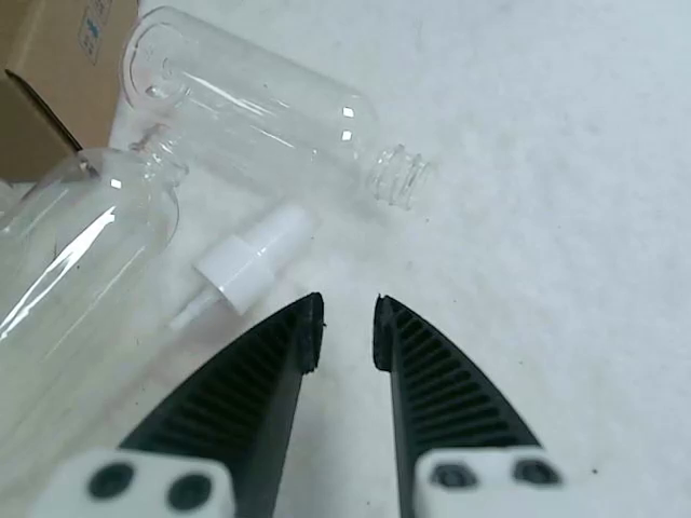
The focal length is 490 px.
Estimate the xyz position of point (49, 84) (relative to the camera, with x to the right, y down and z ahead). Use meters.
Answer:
(-0.099, -0.056, 0.157)

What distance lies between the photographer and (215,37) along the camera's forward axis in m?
0.230

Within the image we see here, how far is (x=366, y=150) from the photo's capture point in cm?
19.9

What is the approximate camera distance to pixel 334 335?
0.543 feet

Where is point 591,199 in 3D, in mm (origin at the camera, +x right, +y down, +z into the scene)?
(90, -23, 186)

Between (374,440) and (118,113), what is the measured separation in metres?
0.168

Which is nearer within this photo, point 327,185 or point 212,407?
point 212,407

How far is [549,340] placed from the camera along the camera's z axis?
0.163 metres

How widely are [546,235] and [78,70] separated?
179 millimetres

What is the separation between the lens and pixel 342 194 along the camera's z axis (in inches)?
7.49

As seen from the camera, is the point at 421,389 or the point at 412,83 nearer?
the point at 421,389

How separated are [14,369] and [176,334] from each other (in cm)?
5.4

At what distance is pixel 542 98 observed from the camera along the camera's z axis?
20.9cm

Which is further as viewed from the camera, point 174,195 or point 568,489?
point 174,195

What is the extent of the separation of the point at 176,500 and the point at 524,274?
137 mm

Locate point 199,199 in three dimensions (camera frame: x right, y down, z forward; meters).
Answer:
(-0.062, -0.024, 0.192)

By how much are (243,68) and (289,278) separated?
0.349 ft

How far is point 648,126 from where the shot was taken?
0.658ft

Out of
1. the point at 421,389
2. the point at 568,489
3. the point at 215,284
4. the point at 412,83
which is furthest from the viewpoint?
the point at 412,83

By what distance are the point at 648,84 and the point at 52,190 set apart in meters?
0.247

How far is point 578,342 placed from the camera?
6.37 inches

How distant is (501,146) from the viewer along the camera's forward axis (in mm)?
199

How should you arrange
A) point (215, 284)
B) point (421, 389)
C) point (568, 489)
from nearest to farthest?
point (568, 489), point (421, 389), point (215, 284)
